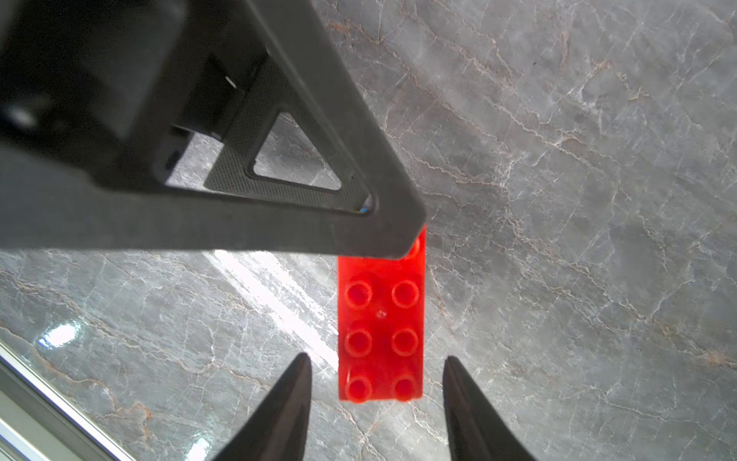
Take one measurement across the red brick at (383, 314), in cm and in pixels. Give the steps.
Actual span ≈ 2.9 cm
Opposite edges: (337, 314), (424, 314)
Span in the image = 424 - 337 = 87 px
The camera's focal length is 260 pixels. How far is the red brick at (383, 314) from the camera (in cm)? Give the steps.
Distance = focal length × actual span / span in the image = 260 × 2.9 / 87 = 8.7 cm
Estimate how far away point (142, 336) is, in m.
0.18
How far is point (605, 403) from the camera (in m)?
0.20
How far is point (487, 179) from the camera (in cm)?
17.7
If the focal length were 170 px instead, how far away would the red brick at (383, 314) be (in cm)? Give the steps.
Distance = focal length × actual span / span in the image = 170 × 2.9 / 87 = 5.7 cm
